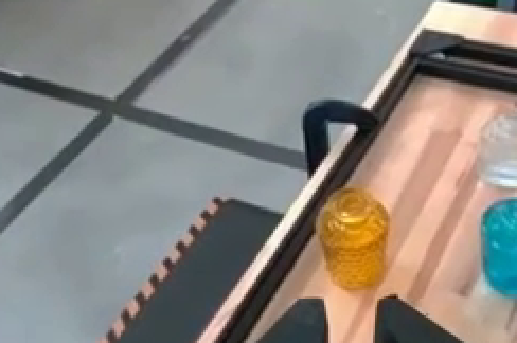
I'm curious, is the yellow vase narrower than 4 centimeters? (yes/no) no
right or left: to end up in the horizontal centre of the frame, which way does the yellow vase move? left
